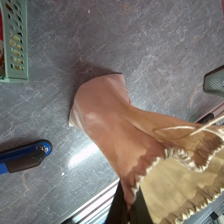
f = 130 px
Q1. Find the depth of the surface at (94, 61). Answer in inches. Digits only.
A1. 13.2

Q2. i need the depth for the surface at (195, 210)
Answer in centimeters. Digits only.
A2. 9.4

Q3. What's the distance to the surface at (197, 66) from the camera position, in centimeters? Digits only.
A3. 41.4

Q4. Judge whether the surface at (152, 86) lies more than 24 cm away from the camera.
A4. Yep

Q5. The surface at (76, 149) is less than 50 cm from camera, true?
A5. Yep

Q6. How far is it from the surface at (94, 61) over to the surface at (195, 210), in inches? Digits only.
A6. 13.1

